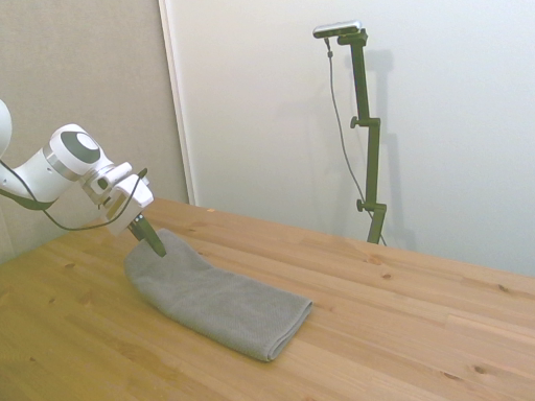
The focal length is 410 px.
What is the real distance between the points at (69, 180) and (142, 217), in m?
0.174
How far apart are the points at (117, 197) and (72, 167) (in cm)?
12.6
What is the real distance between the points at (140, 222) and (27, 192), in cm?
23.3
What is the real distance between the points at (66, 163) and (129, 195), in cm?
13.7
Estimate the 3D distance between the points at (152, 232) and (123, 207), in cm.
8.2
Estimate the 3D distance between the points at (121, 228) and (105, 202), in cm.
7.8
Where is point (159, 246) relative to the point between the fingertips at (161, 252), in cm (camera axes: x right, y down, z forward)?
-0.4, -1.3, -0.7
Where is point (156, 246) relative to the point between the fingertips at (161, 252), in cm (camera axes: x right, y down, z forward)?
-1.0, -1.4, -1.2
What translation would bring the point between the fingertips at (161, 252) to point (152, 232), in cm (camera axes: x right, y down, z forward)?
-2.0, -4.4, -0.5
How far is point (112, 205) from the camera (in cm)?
90.3
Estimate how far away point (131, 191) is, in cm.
81.9
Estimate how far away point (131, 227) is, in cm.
90.4
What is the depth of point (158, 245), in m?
0.884
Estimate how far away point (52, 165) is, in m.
0.785
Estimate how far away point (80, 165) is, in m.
0.799
